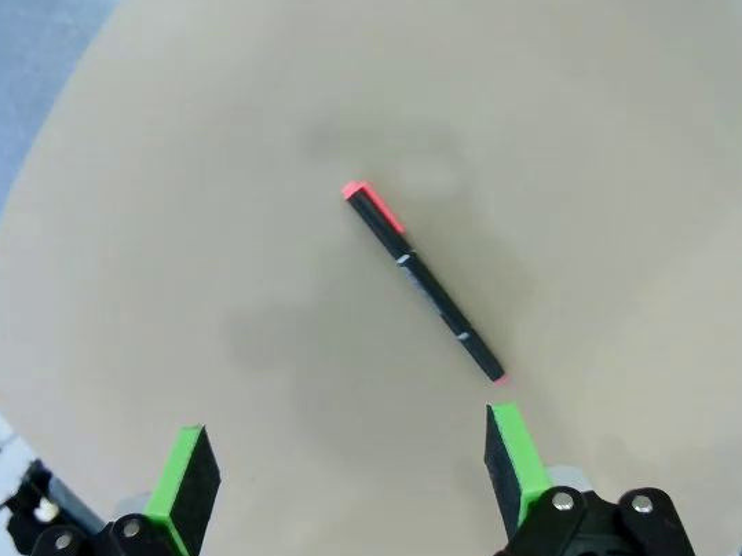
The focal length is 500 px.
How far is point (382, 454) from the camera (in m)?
0.29
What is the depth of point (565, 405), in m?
0.27
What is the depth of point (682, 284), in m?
0.24
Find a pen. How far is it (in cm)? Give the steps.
Pixel: (387, 227)
Edge pixels: (351, 183), (505, 377)
Size in the image = sqrt((505 - 351)^2 + (377 - 183)^2) = 248 px
Actual size: about 13.5 cm
Depth = focal length * actual size / size in the image = 500 * 13.5 / 248 = 27.2 cm
